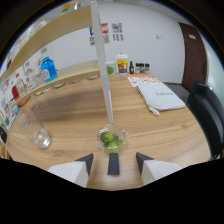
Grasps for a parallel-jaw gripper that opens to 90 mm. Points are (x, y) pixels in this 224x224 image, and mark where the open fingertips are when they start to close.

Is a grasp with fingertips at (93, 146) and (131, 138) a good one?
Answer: Yes

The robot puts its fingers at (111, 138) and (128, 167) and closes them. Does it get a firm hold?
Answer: No

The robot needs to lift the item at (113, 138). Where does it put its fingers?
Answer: [[98, 157], [133, 144]]

